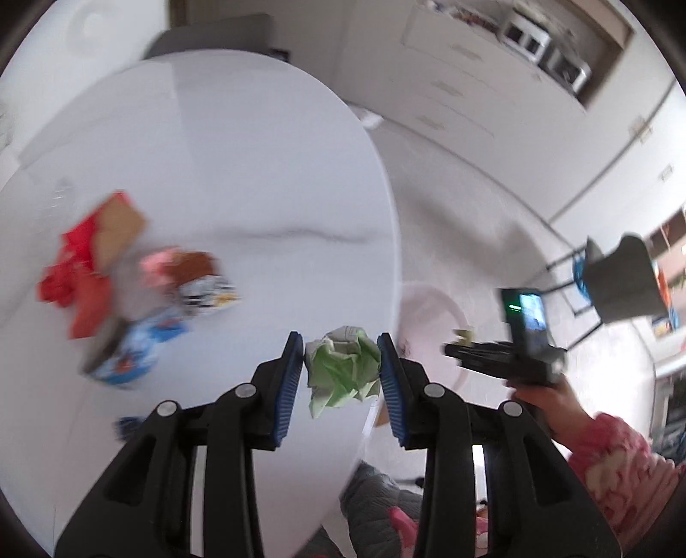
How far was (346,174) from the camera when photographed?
31.0 cm

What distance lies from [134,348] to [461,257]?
138.2 cm

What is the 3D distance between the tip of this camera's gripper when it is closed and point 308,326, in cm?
9.8

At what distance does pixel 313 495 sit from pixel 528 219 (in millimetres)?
2112

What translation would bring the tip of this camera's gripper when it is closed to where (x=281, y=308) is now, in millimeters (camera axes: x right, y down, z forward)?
(-49, -9, 96)

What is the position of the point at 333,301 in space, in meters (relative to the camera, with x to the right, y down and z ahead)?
(-0.004, 0.020, 0.239)

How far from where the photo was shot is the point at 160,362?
0.184 metres

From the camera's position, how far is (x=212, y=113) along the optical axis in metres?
0.328

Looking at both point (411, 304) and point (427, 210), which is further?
point (427, 210)

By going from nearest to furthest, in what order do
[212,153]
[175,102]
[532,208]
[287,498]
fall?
1. [287,498]
2. [212,153]
3. [175,102]
4. [532,208]

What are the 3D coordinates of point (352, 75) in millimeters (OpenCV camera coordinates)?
(100, -1428, 1454)

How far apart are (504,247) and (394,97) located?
48.66 inches

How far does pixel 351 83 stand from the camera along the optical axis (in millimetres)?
1515

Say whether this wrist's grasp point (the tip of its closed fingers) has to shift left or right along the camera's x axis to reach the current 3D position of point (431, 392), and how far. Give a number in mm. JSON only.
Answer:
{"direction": "right", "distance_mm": 30}

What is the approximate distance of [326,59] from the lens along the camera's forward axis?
1.404 m

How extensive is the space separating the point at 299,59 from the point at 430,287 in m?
1.970

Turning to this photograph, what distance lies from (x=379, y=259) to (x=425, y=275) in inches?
38.69

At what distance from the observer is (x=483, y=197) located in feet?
5.017

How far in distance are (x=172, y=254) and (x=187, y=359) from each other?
94 millimetres

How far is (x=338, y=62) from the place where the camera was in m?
1.390

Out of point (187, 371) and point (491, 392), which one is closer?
point (187, 371)

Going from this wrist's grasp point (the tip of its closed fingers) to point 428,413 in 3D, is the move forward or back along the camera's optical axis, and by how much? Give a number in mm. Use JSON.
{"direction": "back", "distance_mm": 61}

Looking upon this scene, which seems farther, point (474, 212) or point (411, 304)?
point (474, 212)

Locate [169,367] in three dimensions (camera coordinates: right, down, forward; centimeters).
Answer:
(-14.4, 7.5, 18.4)

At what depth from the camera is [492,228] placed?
142.2 centimetres

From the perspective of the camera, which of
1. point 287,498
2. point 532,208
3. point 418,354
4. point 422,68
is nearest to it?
point 287,498

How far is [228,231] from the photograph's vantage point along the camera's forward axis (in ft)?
0.812
